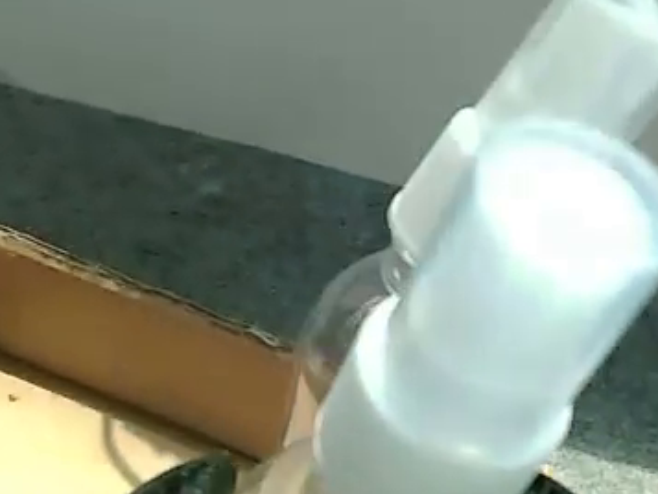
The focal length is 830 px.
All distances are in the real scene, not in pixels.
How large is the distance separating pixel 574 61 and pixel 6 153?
9.45 inches

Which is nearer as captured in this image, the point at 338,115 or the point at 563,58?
the point at 563,58

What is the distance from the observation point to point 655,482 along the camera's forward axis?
0.744ft

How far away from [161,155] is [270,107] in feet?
0.141

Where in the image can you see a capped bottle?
(446,430)

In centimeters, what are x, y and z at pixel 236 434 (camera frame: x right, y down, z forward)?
(-2.3, 4.7, 20.6)

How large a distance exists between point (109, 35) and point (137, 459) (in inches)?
6.50

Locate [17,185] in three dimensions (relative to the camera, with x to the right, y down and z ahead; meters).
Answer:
(-0.104, -0.020, 0.281)

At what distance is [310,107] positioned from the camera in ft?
0.998

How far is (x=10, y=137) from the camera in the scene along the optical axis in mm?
301

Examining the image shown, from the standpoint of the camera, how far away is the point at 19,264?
0.202 m

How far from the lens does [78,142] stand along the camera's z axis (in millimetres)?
304

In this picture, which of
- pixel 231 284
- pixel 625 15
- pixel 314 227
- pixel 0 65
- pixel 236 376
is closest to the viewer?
pixel 625 15

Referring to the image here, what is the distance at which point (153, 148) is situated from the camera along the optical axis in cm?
30.8

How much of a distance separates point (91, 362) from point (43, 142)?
0.120 m

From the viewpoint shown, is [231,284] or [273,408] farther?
[231,284]

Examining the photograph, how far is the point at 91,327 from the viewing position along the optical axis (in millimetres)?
202

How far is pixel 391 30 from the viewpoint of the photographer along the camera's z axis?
0.281 metres
